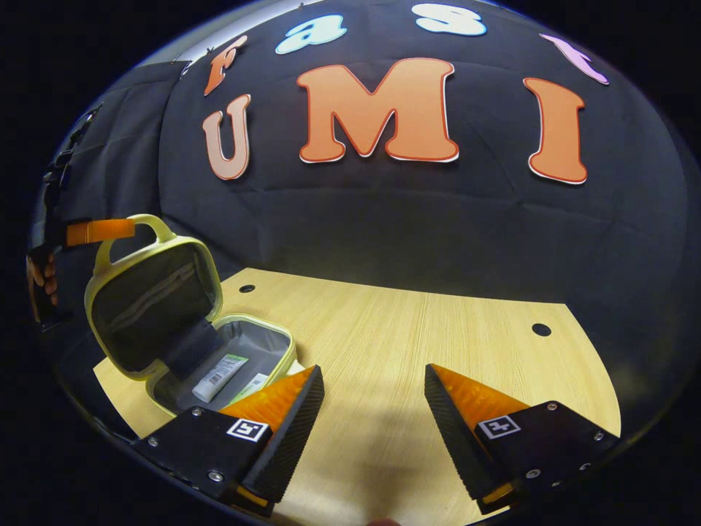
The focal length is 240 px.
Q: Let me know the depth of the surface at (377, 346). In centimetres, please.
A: Roughly 44.2 centimetres.
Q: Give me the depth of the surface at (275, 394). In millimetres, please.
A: 106 millimetres.
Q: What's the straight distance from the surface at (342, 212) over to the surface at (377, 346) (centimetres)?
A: Roughly 36.2 centimetres.
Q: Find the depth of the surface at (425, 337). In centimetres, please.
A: Approximately 44.8 centimetres.
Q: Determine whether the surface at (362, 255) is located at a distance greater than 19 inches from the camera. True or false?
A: true
